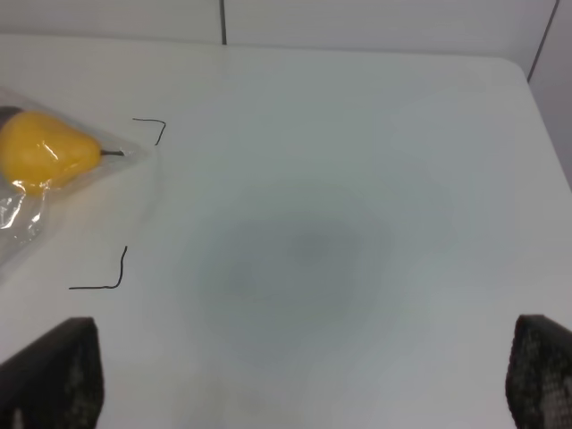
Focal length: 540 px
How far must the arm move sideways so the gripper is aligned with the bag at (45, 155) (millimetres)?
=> left: 212 millimetres
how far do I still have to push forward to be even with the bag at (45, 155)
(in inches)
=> 15.3 inches
